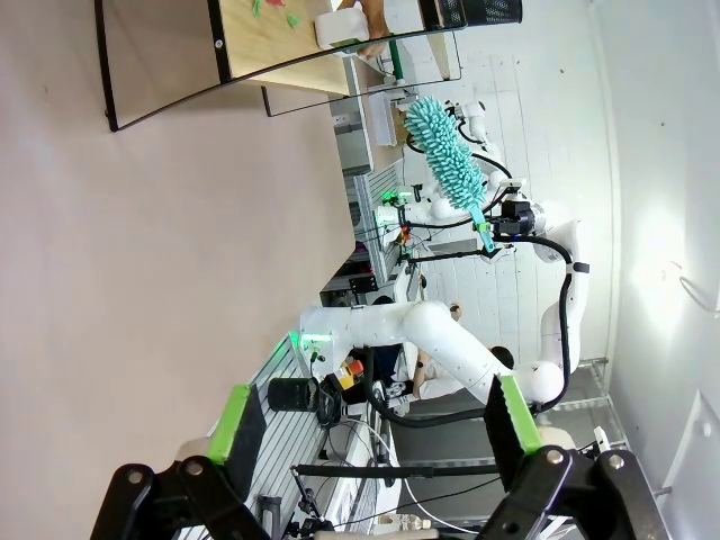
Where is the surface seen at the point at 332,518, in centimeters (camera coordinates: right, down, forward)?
(-7.1, 59.7, 88.5)

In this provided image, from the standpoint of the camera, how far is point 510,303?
354.8cm

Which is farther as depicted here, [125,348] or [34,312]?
[125,348]

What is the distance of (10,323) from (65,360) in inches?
2.59

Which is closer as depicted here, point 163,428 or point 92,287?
point 92,287

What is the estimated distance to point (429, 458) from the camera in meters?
3.081

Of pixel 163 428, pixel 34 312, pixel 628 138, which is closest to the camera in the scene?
pixel 34 312

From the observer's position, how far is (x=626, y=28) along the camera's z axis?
2.021 meters

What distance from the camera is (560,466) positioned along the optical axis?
0.273 feet

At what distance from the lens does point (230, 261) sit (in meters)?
0.565

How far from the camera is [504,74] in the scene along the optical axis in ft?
9.398

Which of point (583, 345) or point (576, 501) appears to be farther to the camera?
point (583, 345)

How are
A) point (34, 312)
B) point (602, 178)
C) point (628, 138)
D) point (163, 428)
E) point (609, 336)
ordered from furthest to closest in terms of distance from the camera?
point (609, 336) > point (602, 178) > point (628, 138) > point (163, 428) > point (34, 312)

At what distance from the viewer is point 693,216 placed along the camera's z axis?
69.72 inches

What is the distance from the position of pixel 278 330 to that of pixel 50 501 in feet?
1.585

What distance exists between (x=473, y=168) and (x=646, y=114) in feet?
7.402

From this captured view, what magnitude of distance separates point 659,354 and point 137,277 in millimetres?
3132

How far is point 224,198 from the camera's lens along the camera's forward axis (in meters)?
0.564

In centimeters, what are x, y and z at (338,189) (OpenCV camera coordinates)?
(-6.1, -23.0, 106.5)

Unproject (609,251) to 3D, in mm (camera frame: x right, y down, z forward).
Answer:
(2172, -219, 3113)

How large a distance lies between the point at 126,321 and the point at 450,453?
319.3 centimetres

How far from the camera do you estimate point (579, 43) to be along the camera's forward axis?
2567 millimetres

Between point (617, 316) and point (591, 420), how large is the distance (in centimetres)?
96.4
